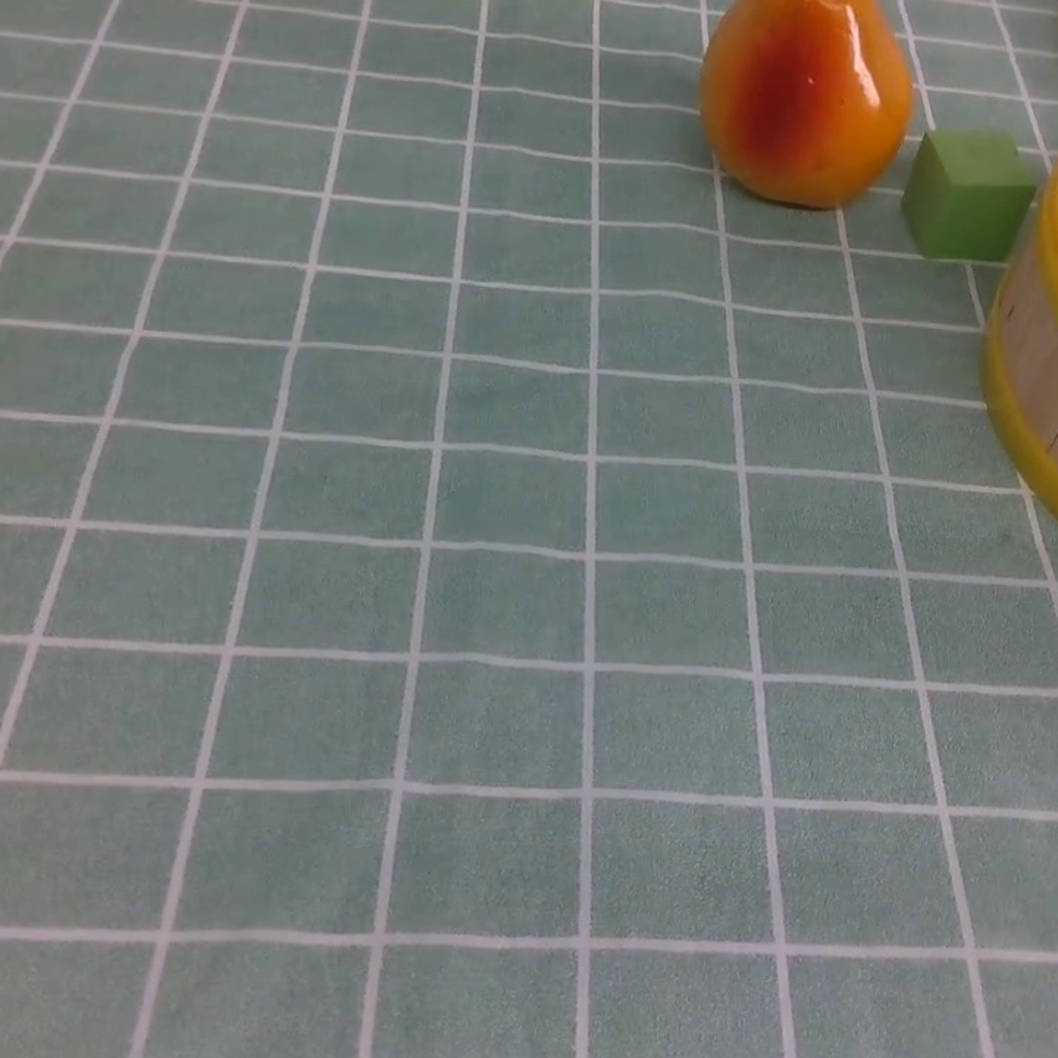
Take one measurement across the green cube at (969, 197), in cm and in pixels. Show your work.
True span ≈ 4.9 cm
Opposite edges: (966, 259), (974, 129)
Apparent span = √((974 - 966)² + (259 - 129)²) = 130 px
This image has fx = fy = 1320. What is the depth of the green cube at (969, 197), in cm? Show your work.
Depth = focal length · true span / apparent span = 1320 · 4.9 / 130 = 49.8 cm
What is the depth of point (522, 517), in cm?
40.1
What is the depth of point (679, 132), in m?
0.540
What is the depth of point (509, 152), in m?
0.516
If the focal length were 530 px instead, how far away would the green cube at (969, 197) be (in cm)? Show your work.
Depth = focal length · true span / apparent span = 530 · 4.9 / 130 = 20.0 cm
